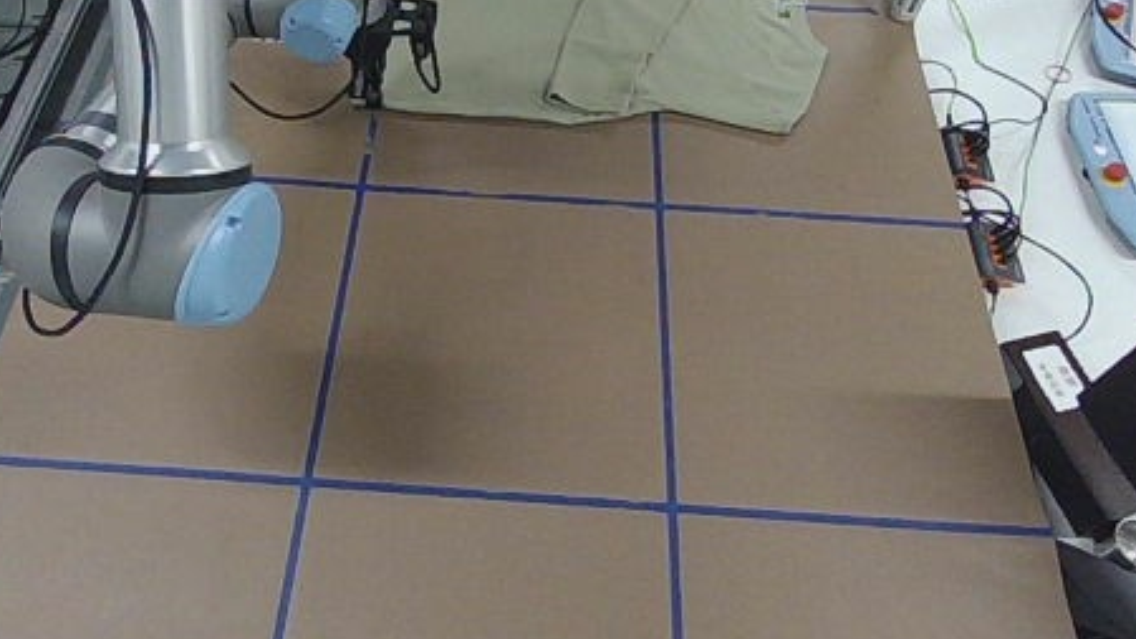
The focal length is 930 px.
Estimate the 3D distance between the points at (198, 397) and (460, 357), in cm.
30.7
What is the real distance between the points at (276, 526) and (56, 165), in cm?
45.2
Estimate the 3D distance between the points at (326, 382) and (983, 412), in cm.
75.6
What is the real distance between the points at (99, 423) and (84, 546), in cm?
13.9
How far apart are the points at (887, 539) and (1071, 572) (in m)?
0.229
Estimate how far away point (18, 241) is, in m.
0.731
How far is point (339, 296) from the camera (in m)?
1.155
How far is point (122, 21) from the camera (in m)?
0.681
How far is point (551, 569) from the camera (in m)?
0.969
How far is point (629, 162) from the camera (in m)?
1.279
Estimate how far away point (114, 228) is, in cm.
70.7
